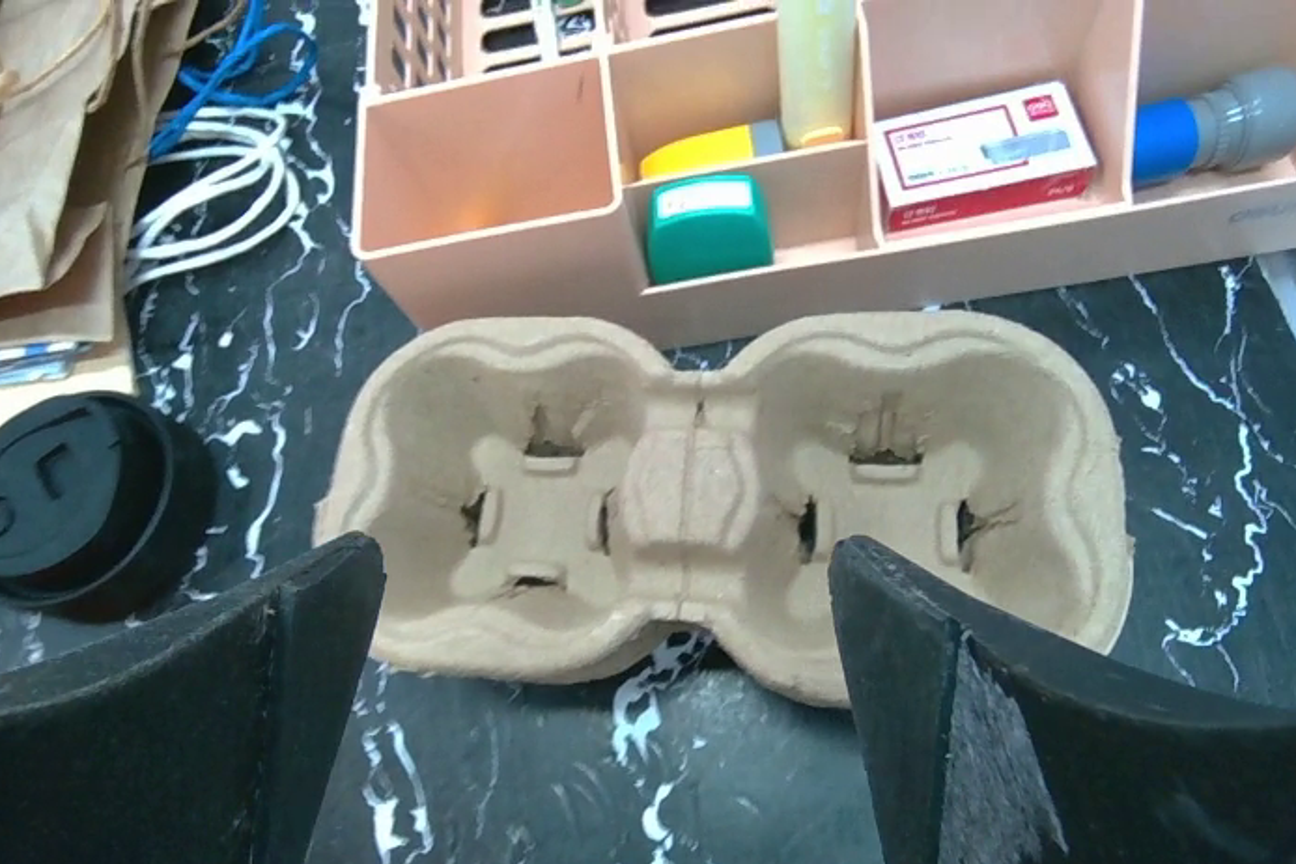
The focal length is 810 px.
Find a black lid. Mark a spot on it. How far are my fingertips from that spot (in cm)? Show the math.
Where the fingertips would meet: at (599, 552), depth ~ 14.9 cm
Black lid: at (88, 486), depth ~ 29.3 cm
Ahead = object depth - fingertip depth = 29.3 - 14.9 = 14.4 cm
Right of the fingertips ~ -19.4 cm
Down from the fingertips ~ -0.7 cm
Total distance = sqrt(ahead**2 + right**2 + down**2) = sqrt(14.4**2 + (-19.4)**2 + (-0.7)**2) = 24.2 cm
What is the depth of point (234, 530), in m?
0.32
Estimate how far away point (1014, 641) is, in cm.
9.2
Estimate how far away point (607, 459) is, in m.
0.27
